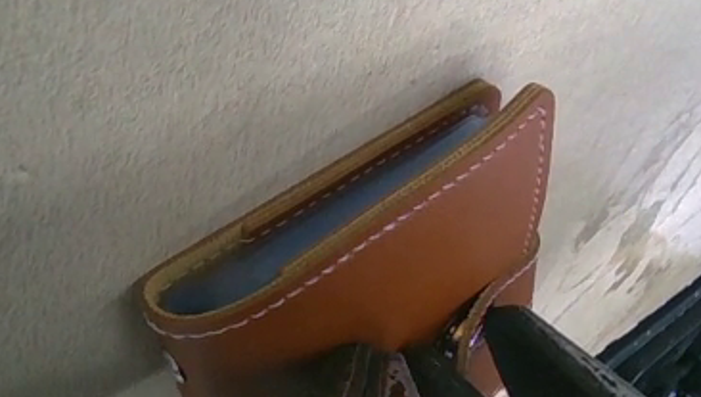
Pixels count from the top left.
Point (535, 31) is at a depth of 157 millimetres.
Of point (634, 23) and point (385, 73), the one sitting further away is point (634, 23).
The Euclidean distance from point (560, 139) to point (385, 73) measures 76 millimetres.
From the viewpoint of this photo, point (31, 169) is 98 millimetres away.
